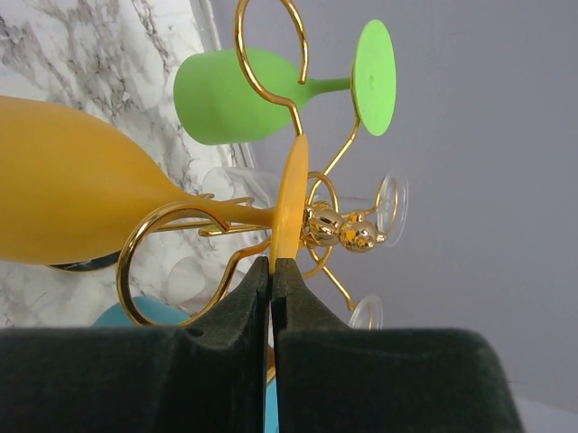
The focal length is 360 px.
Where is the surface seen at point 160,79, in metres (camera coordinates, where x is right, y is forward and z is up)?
(-0.166, 0.450, 0.176)

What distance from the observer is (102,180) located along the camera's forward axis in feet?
0.47

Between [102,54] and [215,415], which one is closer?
[215,415]

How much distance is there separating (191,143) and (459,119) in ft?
1.14

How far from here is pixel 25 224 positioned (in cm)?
13.9

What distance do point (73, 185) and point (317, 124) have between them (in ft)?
1.36

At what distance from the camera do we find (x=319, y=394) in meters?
0.03

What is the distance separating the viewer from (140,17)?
421mm

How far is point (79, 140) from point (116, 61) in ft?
1.03

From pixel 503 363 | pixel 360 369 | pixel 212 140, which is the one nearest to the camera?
pixel 360 369

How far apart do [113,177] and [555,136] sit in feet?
1.38

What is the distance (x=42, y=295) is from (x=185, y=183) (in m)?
0.22

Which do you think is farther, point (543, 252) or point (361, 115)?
point (543, 252)

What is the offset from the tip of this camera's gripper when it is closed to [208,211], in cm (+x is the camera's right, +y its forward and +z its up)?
(-2.9, 0.7, 2.1)

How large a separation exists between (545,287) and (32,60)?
634 mm

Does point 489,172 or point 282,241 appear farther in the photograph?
point 489,172

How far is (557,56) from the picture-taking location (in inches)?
13.25

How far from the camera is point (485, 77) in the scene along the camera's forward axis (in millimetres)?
378

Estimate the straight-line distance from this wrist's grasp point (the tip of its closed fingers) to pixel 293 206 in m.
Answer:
0.03

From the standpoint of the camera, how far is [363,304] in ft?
0.90

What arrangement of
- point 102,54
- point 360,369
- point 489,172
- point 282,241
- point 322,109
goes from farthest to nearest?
point 322,109, point 489,172, point 102,54, point 282,241, point 360,369

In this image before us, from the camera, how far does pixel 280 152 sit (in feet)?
1.90

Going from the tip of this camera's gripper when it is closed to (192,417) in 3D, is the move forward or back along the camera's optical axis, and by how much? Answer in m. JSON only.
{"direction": "back", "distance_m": 0.114}

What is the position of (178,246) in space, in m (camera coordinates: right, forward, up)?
(-0.157, 0.498, -0.040)

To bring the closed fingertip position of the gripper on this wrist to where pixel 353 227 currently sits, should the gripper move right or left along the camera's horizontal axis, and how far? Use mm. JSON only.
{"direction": "right", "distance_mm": 43}

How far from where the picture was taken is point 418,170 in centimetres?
47.0

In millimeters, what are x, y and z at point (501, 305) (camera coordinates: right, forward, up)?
(300, 501, -124)
